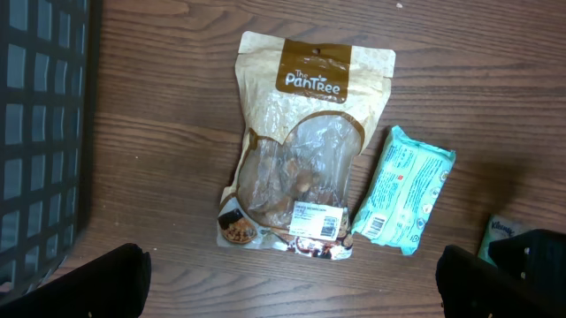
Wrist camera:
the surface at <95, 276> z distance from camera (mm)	71
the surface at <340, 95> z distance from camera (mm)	282
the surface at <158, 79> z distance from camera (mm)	303
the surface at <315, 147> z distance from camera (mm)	285
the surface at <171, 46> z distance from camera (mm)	299
